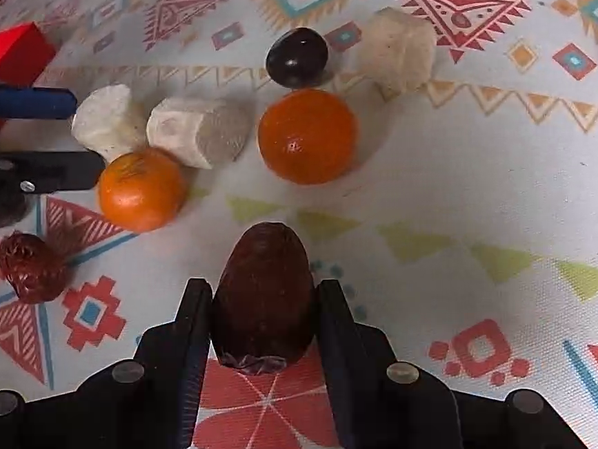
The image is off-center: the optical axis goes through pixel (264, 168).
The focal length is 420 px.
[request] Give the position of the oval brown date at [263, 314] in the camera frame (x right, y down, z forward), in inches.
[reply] (0.0, 1.3, 4.2)
